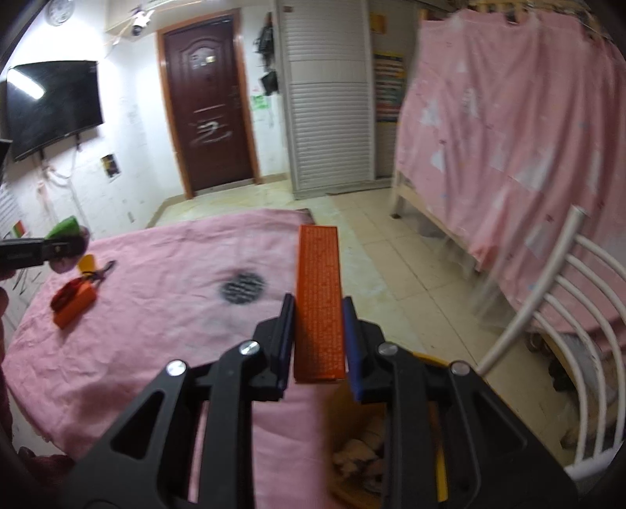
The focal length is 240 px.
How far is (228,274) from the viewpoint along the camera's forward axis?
0.867 ft

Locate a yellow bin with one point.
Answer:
[440,470]

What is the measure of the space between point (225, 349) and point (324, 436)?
0.110 meters

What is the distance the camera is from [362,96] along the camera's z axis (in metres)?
1.724

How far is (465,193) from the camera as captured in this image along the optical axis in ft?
3.459

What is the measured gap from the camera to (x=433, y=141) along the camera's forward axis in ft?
3.814

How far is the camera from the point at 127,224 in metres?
1.558

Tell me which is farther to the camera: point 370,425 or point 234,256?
point 370,425

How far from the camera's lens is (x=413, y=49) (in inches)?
60.69

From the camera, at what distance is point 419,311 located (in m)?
1.079

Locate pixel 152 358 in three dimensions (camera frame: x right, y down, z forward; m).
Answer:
(-0.157, 0.106, 0.171)

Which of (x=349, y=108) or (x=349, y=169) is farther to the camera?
(x=349, y=169)

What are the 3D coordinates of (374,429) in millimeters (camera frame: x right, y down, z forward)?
(103, 328, 333)

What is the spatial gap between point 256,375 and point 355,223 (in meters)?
1.739

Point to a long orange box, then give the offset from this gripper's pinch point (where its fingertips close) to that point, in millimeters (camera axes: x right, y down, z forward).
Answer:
[318, 301], offset (0, -10, -13)

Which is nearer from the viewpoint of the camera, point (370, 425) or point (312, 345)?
point (312, 345)

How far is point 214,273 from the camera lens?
0.876ft

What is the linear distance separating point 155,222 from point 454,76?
2757 millimetres

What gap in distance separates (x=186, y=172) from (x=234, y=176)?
22.65 inches
